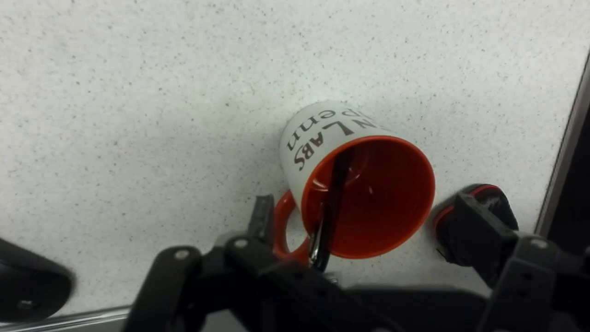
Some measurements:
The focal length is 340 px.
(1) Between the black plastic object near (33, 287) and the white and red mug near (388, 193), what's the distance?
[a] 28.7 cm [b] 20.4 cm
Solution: a
